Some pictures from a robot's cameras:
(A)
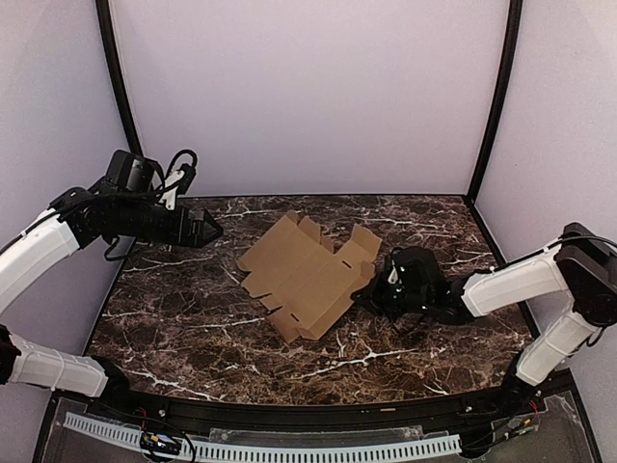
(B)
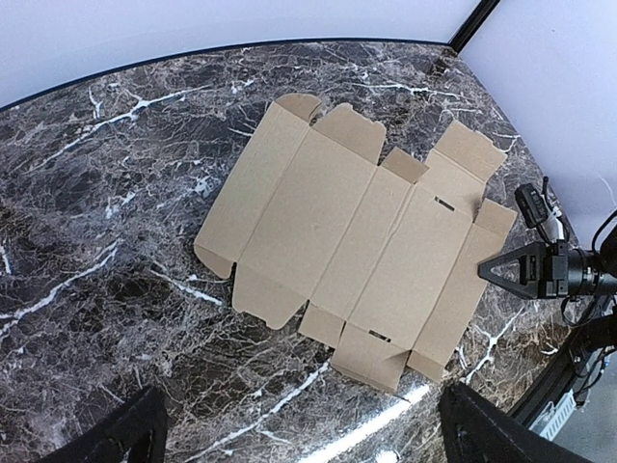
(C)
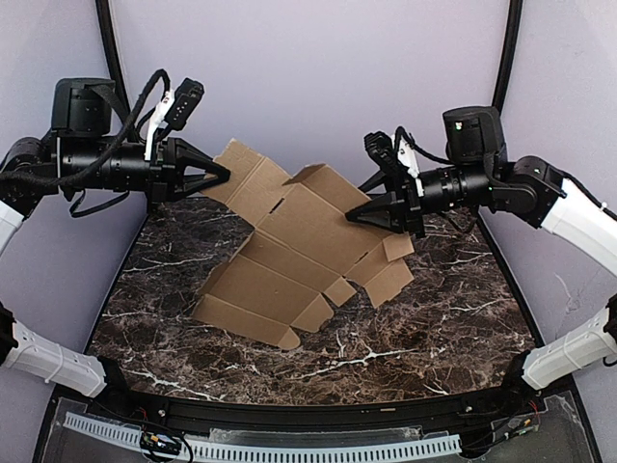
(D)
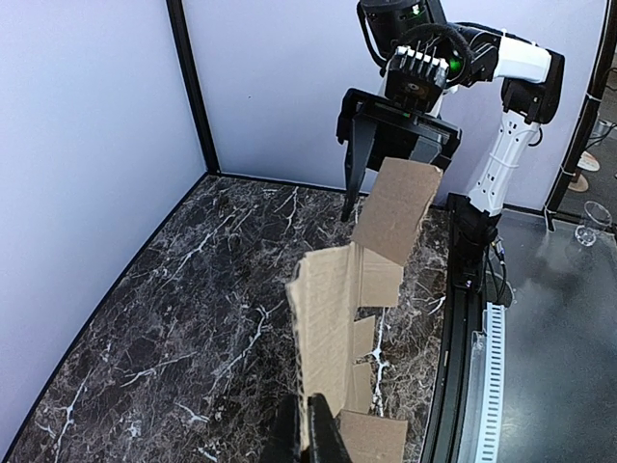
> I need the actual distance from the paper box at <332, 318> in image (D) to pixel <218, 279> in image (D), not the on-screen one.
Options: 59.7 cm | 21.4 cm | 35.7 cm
59.7 cm
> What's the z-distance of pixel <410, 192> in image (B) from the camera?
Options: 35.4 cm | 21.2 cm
35.4 cm
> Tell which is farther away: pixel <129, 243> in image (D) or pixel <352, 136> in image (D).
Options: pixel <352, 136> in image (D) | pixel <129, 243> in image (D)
pixel <129, 243> in image (D)
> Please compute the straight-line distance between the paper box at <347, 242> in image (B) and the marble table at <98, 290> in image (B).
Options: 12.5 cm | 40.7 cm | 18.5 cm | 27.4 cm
27.4 cm
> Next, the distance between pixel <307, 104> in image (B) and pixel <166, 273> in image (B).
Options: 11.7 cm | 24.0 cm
24.0 cm
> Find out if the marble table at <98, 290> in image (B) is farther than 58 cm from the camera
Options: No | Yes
No
